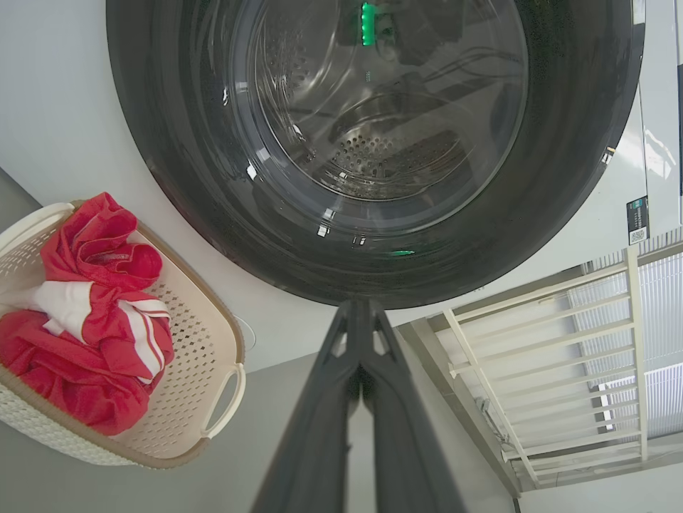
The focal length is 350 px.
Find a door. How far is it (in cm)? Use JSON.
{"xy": [200, 179], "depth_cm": 39.4}
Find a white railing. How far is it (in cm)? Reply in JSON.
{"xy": [555, 343], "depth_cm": 178.8}
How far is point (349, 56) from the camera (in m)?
0.342
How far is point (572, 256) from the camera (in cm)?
45.3
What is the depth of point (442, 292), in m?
0.448
